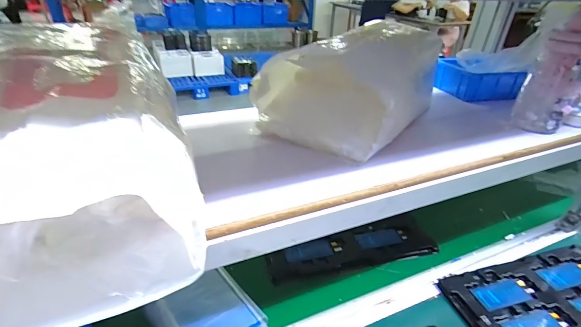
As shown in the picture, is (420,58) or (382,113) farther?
(420,58)

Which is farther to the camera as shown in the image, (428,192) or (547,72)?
(547,72)

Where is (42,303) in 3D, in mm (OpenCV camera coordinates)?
(-182, 103, 237)

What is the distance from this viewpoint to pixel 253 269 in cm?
57.3

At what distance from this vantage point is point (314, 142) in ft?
1.56

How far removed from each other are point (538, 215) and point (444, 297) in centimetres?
34.1

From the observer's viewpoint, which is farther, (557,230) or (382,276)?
(557,230)

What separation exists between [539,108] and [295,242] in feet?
1.60

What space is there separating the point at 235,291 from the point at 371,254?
0.27 m

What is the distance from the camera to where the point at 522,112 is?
1.871 ft

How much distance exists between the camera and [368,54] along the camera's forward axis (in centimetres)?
44.3

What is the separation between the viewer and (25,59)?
0.29m

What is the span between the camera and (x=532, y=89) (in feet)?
1.82

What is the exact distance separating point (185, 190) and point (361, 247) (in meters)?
0.44

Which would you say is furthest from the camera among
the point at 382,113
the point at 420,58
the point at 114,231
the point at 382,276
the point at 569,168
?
the point at 569,168

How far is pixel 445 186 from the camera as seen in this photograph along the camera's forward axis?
0.46 m

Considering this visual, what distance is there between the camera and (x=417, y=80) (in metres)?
0.51

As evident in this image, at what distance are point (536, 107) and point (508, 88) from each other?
0.14 m

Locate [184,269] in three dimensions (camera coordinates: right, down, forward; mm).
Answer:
(-92, 93, 282)

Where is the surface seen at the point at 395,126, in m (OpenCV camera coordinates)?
(0.155, -0.055, 0.477)

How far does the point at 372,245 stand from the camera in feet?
2.09

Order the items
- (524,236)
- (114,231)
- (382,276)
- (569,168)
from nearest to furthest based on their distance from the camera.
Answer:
(114,231)
(382,276)
(524,236)
(569,168)

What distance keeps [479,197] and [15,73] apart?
2.694ft
